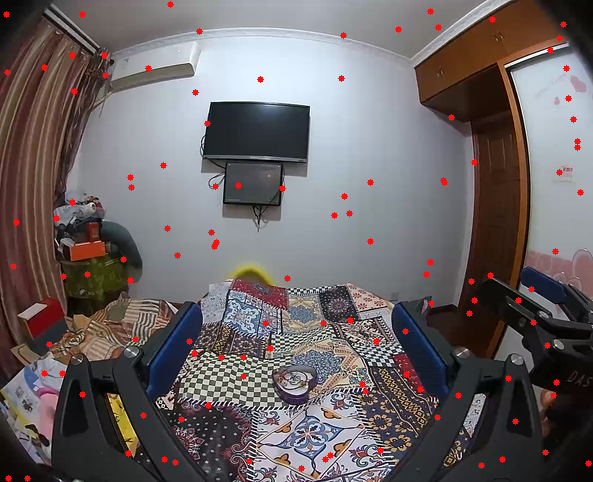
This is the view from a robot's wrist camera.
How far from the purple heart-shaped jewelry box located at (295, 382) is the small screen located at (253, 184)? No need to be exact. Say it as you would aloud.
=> one hundred thirty centimetres
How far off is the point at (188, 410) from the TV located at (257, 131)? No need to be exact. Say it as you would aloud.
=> one hundred fifty-seven centimetres
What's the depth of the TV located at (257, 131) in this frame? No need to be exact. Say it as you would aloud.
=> one hundred forty-five centimetres
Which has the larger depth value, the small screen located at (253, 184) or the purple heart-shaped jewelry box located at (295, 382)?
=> the small screen
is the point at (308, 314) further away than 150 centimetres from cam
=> no
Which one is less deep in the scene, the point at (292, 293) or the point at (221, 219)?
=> the point at (292, 293)
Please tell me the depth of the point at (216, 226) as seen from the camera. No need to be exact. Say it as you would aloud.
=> one hundred fifty-seven centimetres
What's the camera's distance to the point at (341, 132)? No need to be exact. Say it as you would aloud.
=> one hundred sixty centimetres
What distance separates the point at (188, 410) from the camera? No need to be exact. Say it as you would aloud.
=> thirty-three centimetres
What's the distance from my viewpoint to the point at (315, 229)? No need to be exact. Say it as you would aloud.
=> one hundred sixty-eight centimetres
